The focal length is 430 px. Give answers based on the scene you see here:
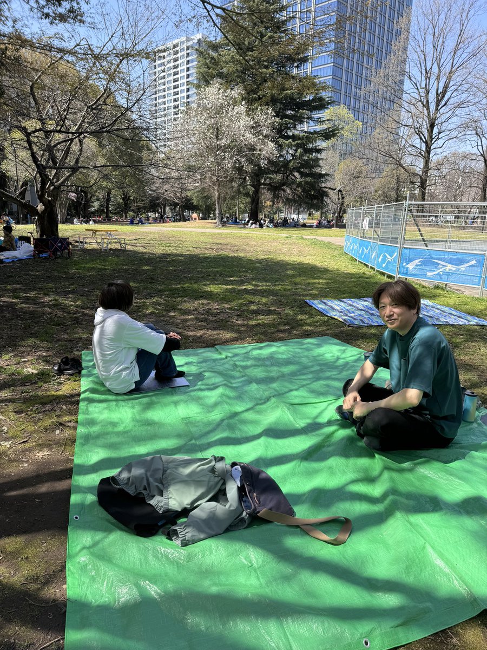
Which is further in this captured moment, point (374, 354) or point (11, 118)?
point (11, 118)

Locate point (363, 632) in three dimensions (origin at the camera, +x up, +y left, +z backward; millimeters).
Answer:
(-1244, -488, -1730)

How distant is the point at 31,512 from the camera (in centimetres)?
249

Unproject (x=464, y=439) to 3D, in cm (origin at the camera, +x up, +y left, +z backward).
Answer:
(-86, -165, -319)

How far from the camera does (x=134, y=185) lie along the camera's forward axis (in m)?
17.5

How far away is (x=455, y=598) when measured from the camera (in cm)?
189

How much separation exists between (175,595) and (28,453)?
1.77m

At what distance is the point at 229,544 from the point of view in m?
2.14

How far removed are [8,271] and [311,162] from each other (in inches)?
1198

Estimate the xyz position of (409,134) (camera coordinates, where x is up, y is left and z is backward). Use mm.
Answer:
(10652, -9288, -23922)

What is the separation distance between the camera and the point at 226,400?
150 inches

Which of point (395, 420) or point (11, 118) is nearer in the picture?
point (395, 420)

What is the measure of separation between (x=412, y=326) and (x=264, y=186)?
37633mm

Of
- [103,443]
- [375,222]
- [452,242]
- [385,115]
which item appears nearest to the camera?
[103,443]

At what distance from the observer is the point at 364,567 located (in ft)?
6.74

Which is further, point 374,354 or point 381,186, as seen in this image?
point 381,186

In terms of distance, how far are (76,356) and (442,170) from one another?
31.2 m

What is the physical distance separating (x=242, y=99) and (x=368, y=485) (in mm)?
37503

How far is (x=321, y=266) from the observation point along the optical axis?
13602 millimetres

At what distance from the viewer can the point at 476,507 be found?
93.7 inches

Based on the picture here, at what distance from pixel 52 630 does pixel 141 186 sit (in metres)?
16.0

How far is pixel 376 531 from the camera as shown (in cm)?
228

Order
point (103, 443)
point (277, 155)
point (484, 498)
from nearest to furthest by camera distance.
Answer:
1. point (484, 498)
2. point (103, 443)
3. point (277, 155)
